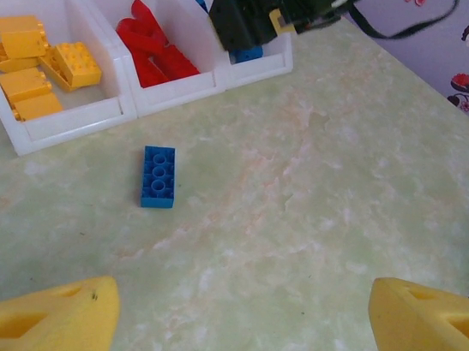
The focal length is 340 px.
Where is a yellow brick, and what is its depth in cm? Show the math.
Location: (23, 38)
Opposite edges: (20, 16), (24, 58)
Size in the image = sqrt((24 - 20)**2 + (58 - 16)**2) = 42 px
Real size ~ 4.5 cm
Depth = focal length * real size / size in the image = 340 * 4.5 / 42 = 36.4 cm
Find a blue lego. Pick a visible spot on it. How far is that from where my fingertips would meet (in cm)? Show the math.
Where the fingertips would meet: pixel (243, 272), depth ~ 9.5 cm
Blue lego: pixel (159, 165), depth ~ 35.1 cm
Forward = object depth - fingertip depth = 35.1 - 9.5 = 25.6 cm
Right of the fingertips ~ -8.5 cm
Down from the fingertips ~ -3.2 cm
Total distance = sqrt(forward**2 + right**2 + down**2) = sqrt(25.6**2 + (-8.5)**2 + (-3.2)**2) = 27.2 cm
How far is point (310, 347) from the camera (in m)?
0.309
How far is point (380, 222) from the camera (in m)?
0.413
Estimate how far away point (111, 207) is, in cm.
33.5
